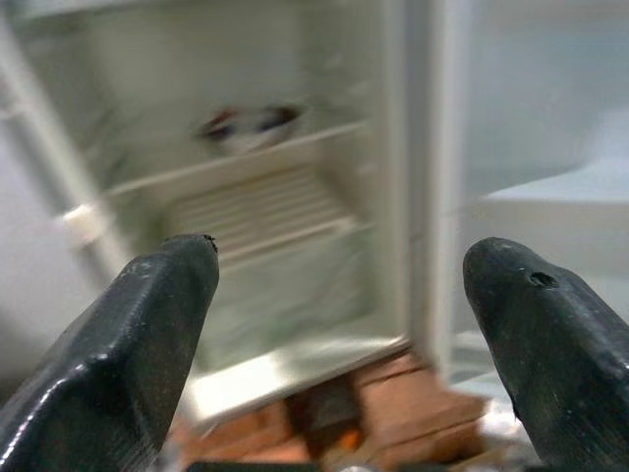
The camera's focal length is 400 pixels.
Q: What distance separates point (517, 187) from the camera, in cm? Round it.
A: 45 centimeters, roughly.
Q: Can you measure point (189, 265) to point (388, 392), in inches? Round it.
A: Straight line: 29 inches.
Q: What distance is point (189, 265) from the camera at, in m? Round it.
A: The depth is 0.08 meters.
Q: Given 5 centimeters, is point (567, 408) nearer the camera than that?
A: No
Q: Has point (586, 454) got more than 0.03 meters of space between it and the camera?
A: Yes
